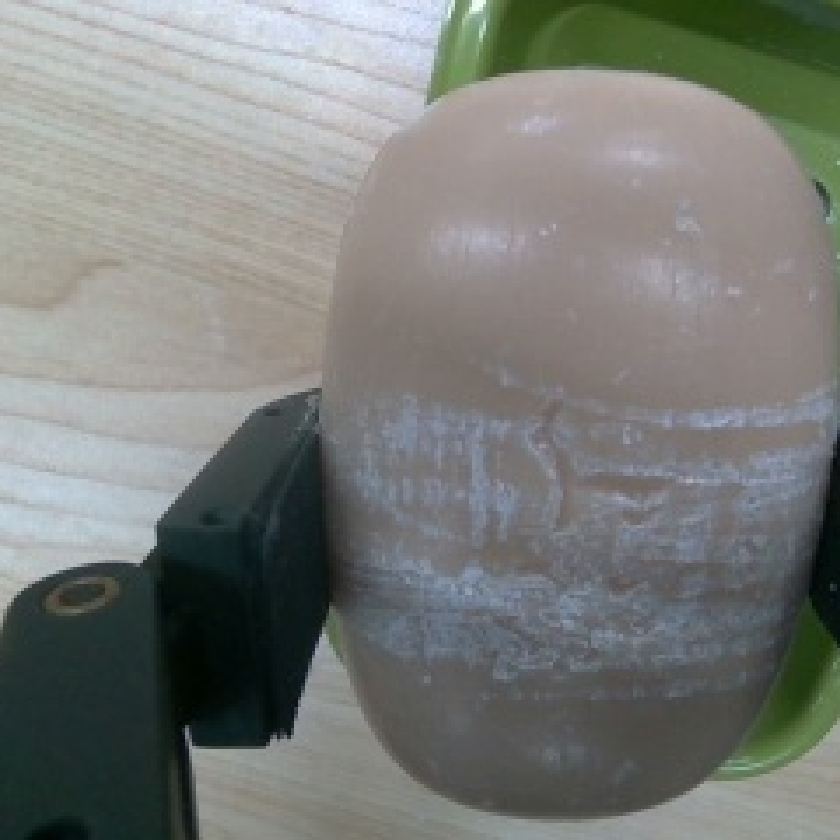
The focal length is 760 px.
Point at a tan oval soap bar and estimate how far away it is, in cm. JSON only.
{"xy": [579, 404], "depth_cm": 7.1}
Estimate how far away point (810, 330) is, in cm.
7.6
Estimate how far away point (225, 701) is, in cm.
7.1
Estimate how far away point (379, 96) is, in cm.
13.7
